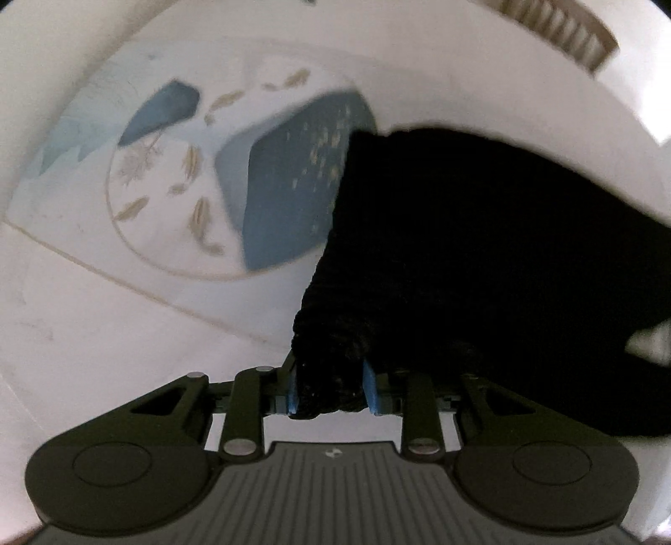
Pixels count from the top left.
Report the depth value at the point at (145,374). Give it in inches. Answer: roughly 8.0 in
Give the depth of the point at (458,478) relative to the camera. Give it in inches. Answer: roughly 1.9 in
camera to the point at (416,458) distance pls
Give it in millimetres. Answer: roughly 58 mm
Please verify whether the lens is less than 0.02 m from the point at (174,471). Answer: no
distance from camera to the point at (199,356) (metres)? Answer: roughly 0.211 m
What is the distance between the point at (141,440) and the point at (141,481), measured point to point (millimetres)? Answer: roughly 14 mm
